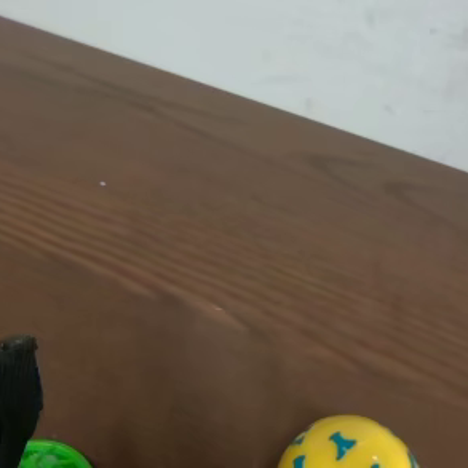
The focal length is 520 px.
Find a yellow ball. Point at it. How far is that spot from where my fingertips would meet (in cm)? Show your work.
Where the fingertips would meet: at (275, 364), depth ≈ 9.5 cm
Yellow ball: at (345, 443), depth ≈ 20.4 cm
Forward = object depth − fingertip depth = 20.4 − 9.5 = 10.9 cm
Right of the fingertips ≈ 2.7 cm
Down from the fingertips ≈ 7.0 cm
Total distance = √(forward² + right² + down²) = √(10.9² + 2.7² + 7.0²) = 13.2 cm
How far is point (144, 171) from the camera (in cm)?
43.7
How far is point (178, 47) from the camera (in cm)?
60.8
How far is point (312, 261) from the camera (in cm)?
39.7
